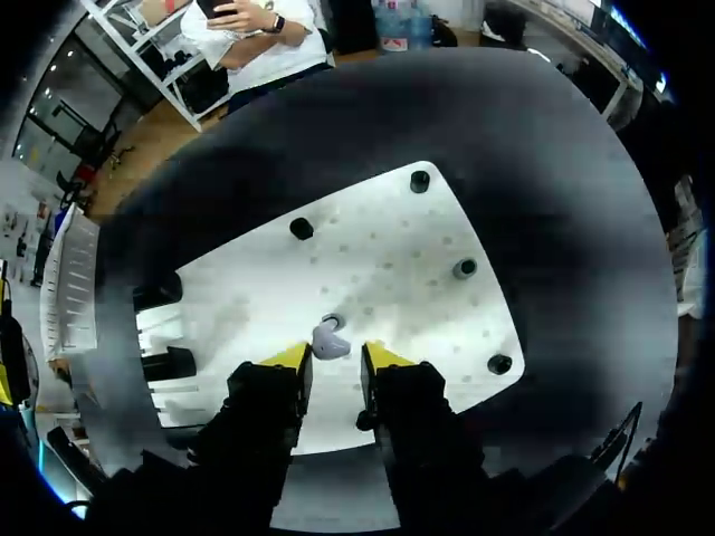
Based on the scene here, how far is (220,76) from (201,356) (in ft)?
6.229

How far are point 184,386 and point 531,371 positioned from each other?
25.5 cm

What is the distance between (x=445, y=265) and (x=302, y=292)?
8.7cm

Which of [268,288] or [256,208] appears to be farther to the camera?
[256,208]

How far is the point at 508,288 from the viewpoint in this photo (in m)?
0.125

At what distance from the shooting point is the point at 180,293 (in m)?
0.153

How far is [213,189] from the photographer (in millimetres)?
191

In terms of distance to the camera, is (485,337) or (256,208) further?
(256,208)

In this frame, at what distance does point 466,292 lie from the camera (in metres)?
0.124

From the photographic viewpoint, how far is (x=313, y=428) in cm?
11.8

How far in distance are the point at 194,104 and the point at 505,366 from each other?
203.5 cm

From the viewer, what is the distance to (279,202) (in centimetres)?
17.1

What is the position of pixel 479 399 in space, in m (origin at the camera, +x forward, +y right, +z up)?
(0.106, 0.080, -0.082)

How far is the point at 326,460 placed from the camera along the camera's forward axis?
0.380ft

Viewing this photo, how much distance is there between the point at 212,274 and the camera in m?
0.156

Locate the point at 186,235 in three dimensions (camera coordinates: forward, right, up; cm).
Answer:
(18.5, -14.8, 2.4)

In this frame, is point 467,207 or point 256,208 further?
point 256,208
